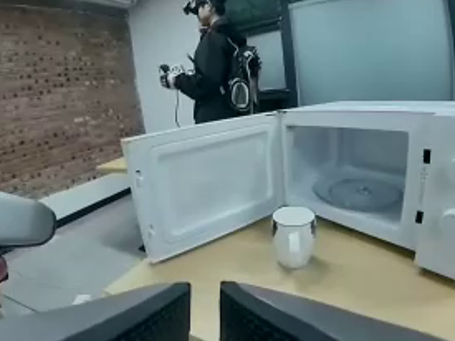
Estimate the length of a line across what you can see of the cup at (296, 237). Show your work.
True span: about 6.9 cm
Edge pixels: (273, 237), (315, 237)
Span in pixels = 315 - 273 = 42 px
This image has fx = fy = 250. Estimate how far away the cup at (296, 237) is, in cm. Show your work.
Depth = focal length * true span / span in pixels = 250 * 6.9 / 42 = 41.1 cm
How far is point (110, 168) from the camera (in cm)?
155.4
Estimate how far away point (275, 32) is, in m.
2.580
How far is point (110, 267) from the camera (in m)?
1.651
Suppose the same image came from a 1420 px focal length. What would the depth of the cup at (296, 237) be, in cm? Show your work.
Depth = focal length * true span / span in pixels = 1420 * 6.9 / 42 = 233.3 cm
